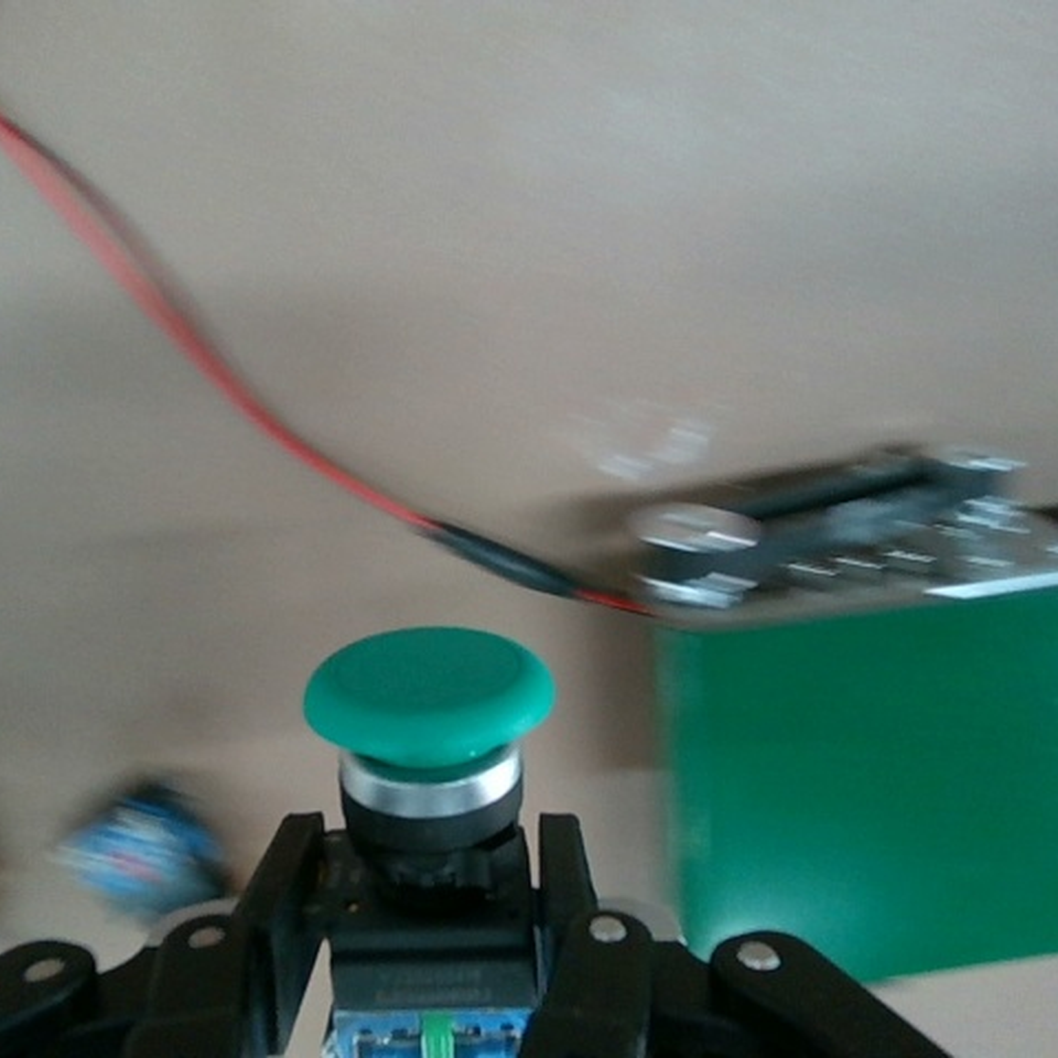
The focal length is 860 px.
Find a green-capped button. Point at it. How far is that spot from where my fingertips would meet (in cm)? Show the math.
Where the fingertips would meet: at (431, 861), depth ≈ 16.4 cm
Green-capped button: at (413, 695), depth ≈ 13.6 cm
Ahead = object depth − fingertip depth = 13.6 − 16.4 = -2.8 cm
Right of the fingertips ≈ -0.1 cm
Down from the fingertips ≈ -3.7 cm
Straight-line distance = √(ahead² + right² + down²) = √((-2.8)² + (-0.1)² + (-3.7)²) = 4.6 cm
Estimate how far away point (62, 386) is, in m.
0.27
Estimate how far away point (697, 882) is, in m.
0.28
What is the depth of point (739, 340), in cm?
28.0
